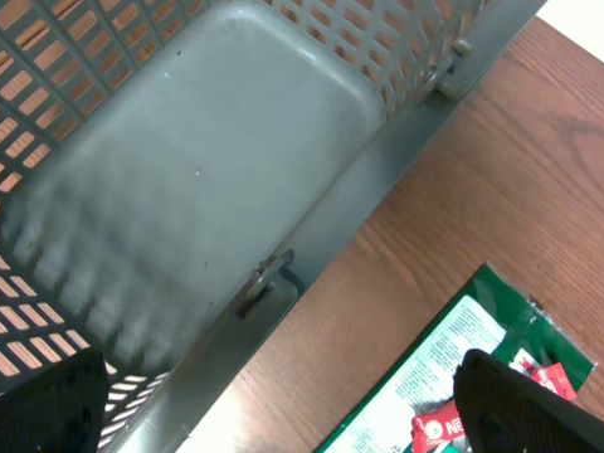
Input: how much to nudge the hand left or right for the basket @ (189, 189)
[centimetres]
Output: Left by 8.9 centimetres
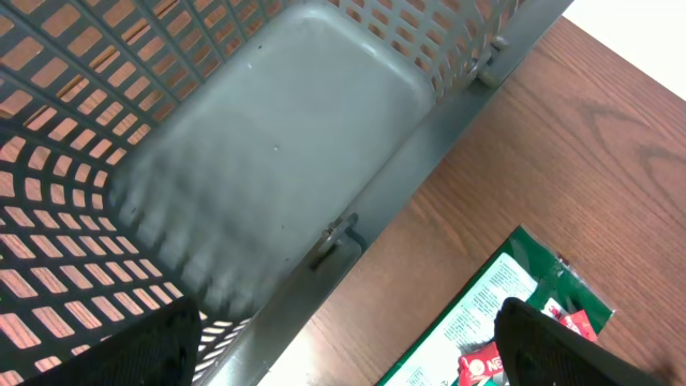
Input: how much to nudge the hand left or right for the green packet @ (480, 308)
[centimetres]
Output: Right by 15.1 centimetres
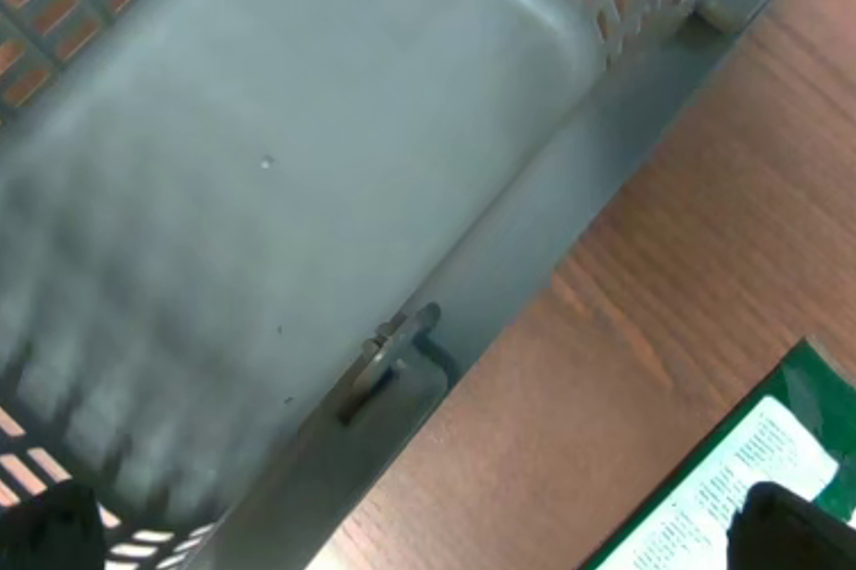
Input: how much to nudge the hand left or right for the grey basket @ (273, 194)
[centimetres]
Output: Left by 7.7 centimetres
